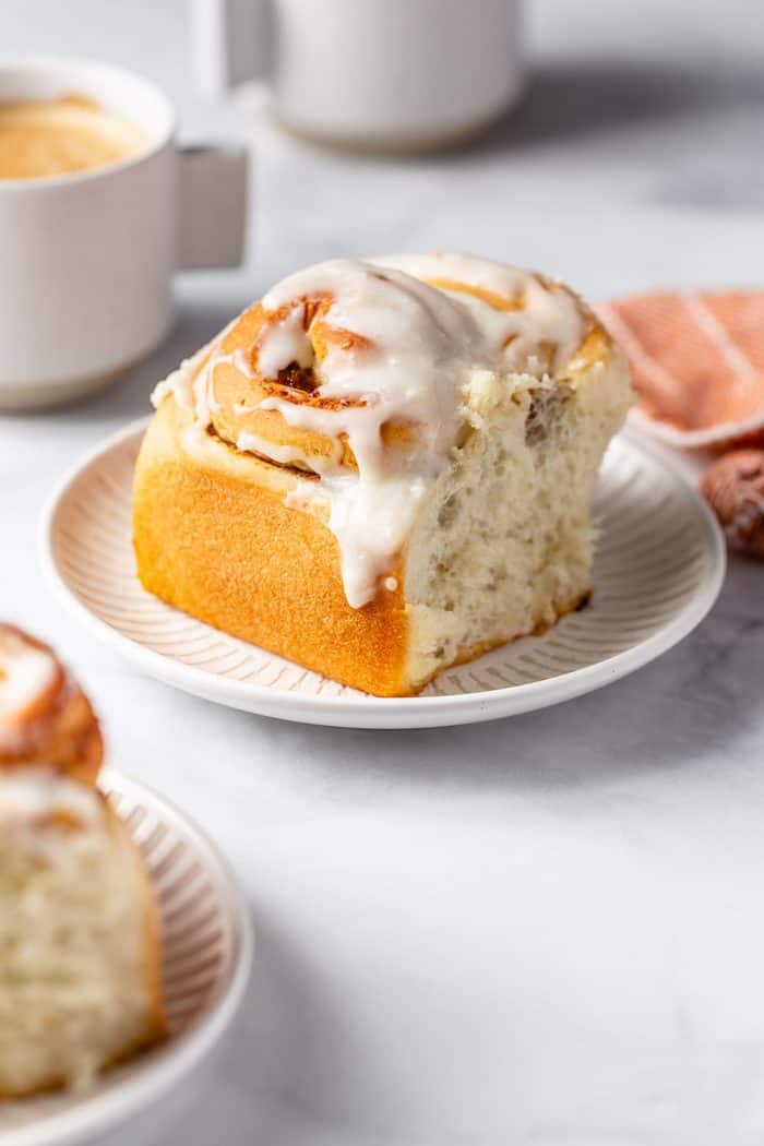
1. How far from the cinnamon roll @ (381, 464) is the white ceramic plate @ (500, 683)? No need to be exact.
I get 6 cm.
2. Edge to edge, how wide is the cinnamon roll @ (381, 464)? No need to be exact.
Around 10 cm across.
3. Length of the white ceramic plate @ (500, 683) (longest side)? No need to be exact.
It's about 15 cm long.
